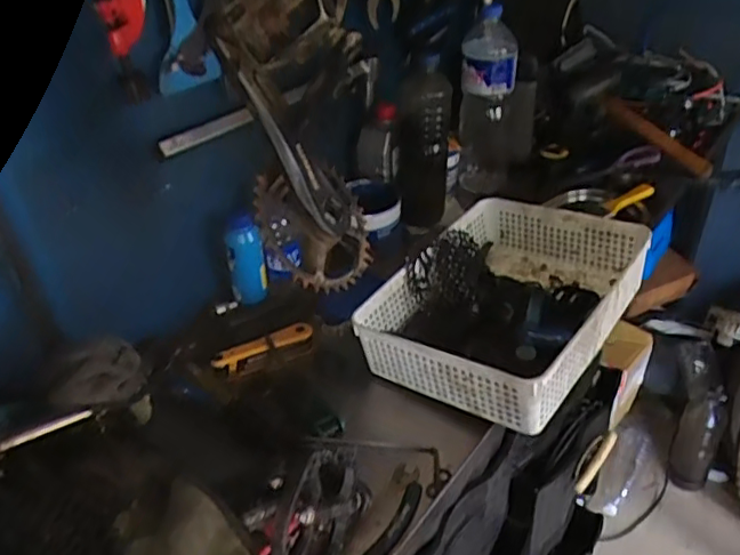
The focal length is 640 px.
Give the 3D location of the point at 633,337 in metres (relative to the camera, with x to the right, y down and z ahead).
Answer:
(0.558, 0.127, 1.359)

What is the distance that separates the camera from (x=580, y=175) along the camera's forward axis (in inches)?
43.89

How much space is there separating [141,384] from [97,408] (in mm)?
61

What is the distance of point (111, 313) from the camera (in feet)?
2.439

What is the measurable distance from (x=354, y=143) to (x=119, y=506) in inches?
24.94

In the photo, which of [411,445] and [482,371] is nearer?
[482,371]

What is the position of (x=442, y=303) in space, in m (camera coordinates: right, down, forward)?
(0.096, 0.034, 0.848)

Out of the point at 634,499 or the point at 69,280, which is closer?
the point at 69,280

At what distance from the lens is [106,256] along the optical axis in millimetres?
733

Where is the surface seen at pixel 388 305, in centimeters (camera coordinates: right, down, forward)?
(2.4, 3.5, 81.1)

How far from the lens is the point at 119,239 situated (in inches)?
29.19

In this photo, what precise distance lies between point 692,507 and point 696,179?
854mm

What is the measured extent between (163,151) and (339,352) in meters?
0.327

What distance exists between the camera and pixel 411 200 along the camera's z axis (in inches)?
42.13

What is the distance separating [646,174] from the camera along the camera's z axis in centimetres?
104.5

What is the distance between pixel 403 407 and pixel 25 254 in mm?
439

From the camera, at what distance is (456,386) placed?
2.273ft

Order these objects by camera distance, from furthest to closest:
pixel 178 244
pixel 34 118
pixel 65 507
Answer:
1. pixel 178 244
2. pixel 34 118
3. pixel 65 507

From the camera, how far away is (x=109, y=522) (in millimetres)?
534

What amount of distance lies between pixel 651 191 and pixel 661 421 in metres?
0.894

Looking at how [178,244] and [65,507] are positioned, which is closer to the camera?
[65,507]

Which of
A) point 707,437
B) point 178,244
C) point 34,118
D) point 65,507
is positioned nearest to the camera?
point 65,507

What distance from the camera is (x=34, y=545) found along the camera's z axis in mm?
523
